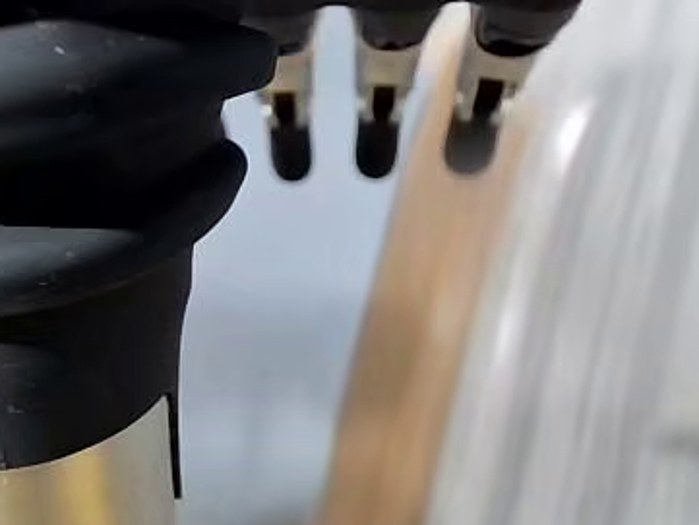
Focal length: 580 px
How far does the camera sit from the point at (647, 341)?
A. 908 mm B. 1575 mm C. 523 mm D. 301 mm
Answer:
C. 523 mm
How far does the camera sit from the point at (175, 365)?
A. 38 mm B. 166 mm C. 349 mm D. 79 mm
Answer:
D. 79 mm
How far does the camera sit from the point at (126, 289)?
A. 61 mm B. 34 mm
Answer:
A. 61 mm
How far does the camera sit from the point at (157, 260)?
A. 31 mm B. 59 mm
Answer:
B. 59 mm
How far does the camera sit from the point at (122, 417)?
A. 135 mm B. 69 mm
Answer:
B. 69 mm
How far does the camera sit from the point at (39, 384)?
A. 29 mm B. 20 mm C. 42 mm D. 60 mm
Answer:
D. 60 mm
